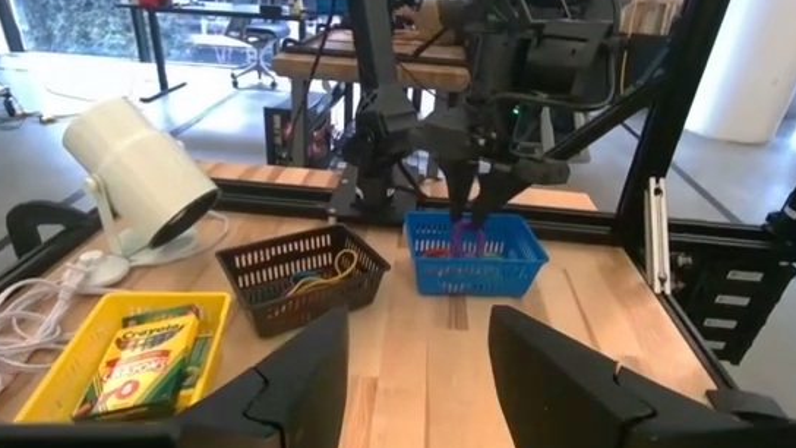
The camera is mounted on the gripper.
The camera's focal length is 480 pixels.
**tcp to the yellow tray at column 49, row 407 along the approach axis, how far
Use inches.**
~7.0 inches

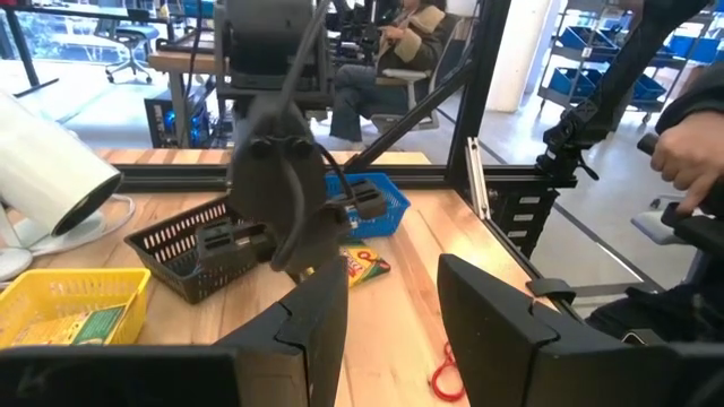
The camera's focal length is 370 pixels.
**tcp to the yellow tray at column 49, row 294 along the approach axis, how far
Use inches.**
~7.5 inches

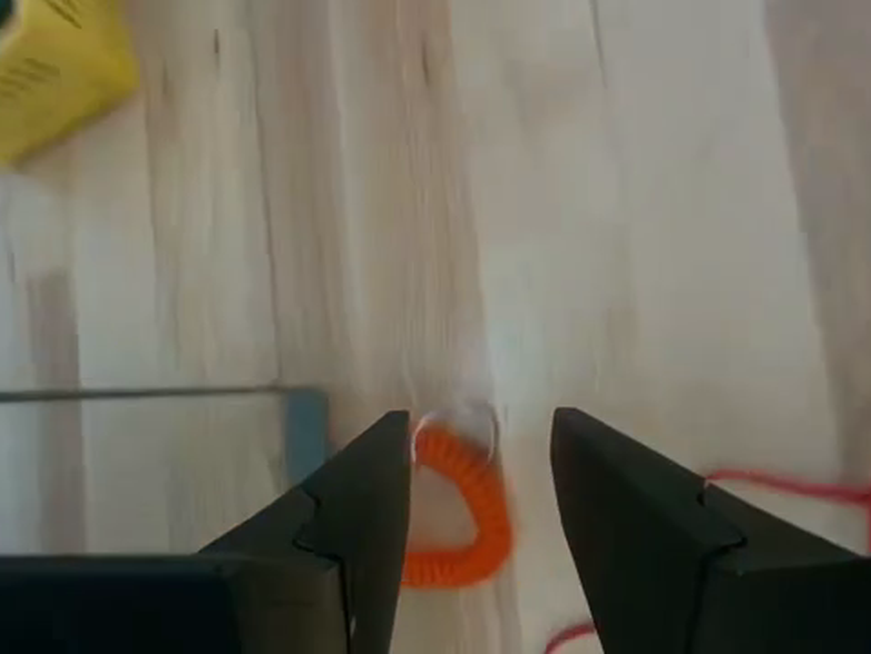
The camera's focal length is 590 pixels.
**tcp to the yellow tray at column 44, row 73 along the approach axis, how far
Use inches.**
~5.0 inches

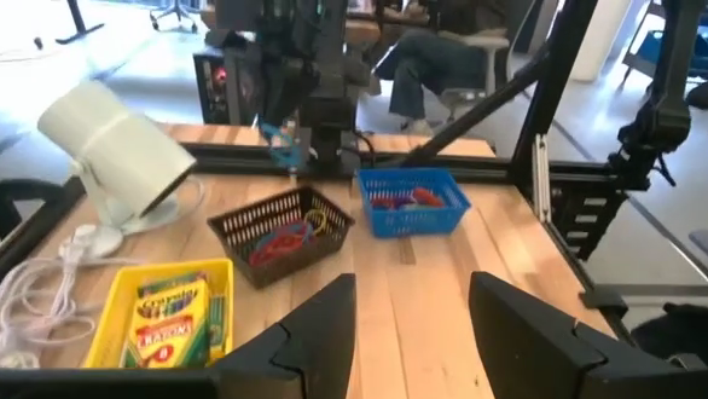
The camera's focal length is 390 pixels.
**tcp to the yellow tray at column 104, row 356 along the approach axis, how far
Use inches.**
~7.3 inches

